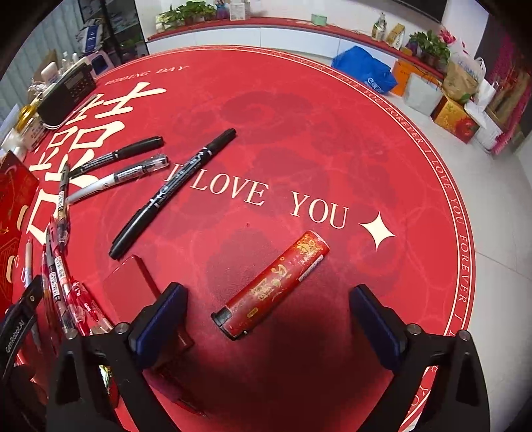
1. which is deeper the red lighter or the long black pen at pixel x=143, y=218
long black pen
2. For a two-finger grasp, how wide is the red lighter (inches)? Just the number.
0.8
